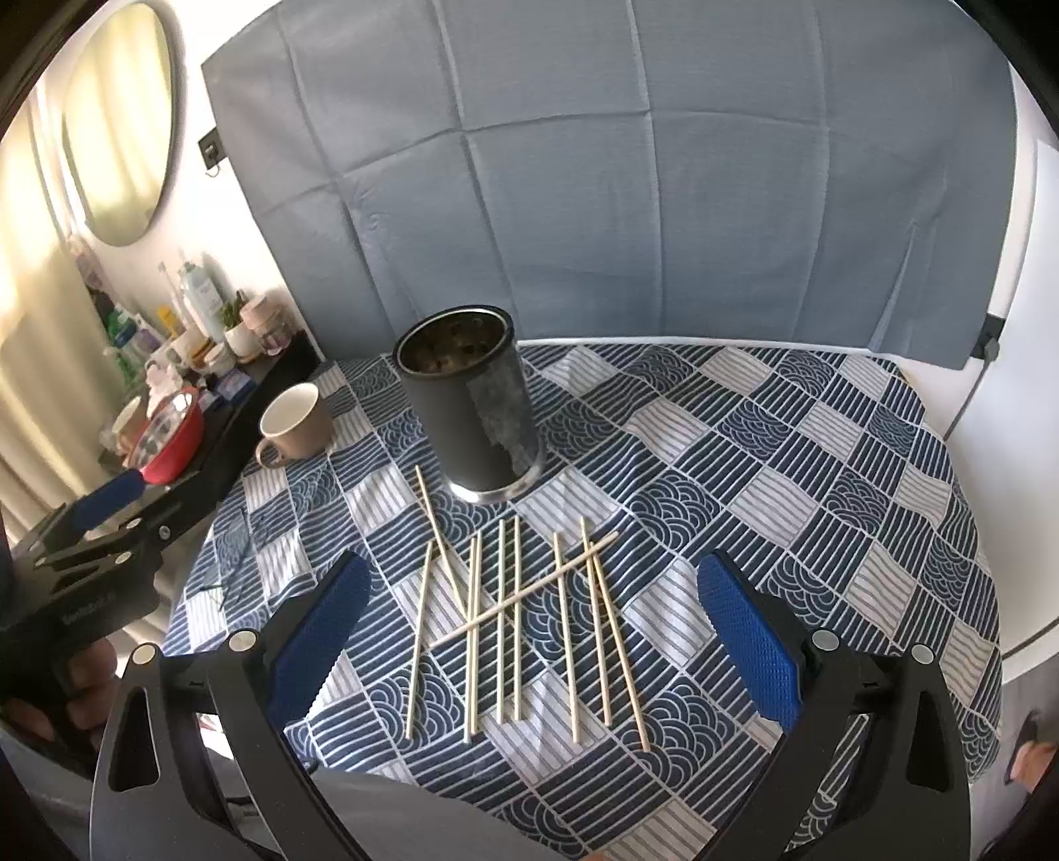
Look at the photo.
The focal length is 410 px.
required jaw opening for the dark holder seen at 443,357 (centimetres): 10
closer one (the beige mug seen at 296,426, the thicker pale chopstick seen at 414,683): thicker pale chopstick
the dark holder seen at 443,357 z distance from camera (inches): 15
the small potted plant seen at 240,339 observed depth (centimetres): 59
